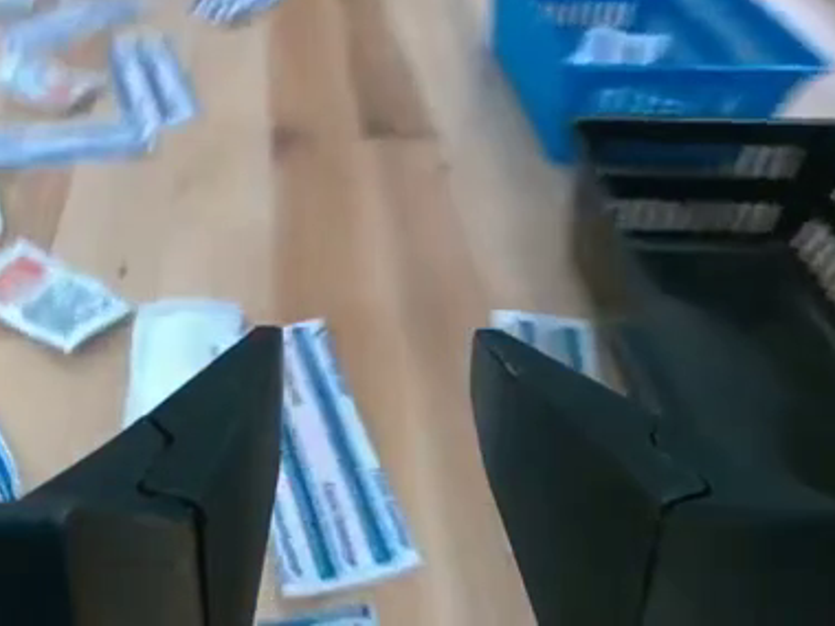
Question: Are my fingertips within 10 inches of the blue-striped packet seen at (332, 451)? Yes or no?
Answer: Yes.

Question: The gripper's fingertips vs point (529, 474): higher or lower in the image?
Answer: Higher.

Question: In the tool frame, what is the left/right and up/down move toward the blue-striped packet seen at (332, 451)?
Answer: 0.2 inches to the left / 3.1 inches down.

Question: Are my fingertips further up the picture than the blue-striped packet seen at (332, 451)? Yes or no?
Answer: Yes.

